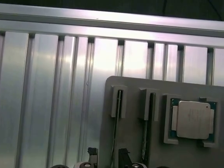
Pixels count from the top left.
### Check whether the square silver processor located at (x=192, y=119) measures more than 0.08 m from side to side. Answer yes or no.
No.

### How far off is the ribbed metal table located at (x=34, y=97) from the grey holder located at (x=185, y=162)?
0.207 m.

